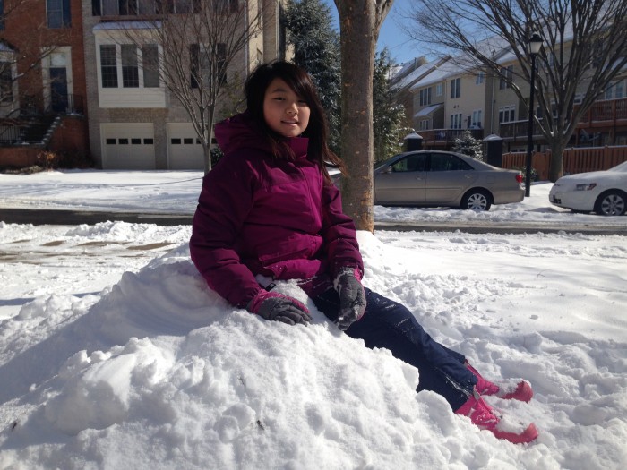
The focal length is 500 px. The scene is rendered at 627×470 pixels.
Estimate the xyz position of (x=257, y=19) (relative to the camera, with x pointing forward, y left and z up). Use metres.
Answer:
(12.18, 1.37, 5.27)

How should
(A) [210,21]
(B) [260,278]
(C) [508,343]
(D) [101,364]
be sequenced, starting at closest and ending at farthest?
(D) [101,364] → (B) [260,278] → (C) [508,343] → (A) [210,21]

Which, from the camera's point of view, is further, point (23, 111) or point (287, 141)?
point (23, 111)

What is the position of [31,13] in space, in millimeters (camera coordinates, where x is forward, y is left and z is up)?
(22094, 12473, 9796)

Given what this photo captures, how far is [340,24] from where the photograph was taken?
5.46 m

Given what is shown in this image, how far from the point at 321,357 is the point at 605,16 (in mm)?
17679

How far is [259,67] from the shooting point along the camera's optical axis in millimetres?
2650

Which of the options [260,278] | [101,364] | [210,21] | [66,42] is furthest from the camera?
[66,42]

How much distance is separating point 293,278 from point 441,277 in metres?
2.84

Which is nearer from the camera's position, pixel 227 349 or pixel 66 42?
pixel 227 349

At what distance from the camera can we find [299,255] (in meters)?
2.52

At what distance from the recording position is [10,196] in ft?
47.2

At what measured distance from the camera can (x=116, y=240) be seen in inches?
303

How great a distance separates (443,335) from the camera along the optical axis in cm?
365

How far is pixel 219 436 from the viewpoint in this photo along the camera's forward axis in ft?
5.63

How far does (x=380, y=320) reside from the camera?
245cm

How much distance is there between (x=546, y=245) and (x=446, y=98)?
40064 mm

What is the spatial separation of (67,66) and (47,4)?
3022mm

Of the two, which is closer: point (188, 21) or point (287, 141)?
point (287, 141)

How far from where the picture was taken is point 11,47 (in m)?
19.2

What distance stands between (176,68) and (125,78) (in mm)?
15403

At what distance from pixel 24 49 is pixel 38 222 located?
23.1 feet

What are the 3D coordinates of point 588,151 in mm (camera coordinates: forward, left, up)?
(23312, -12826, 3892)
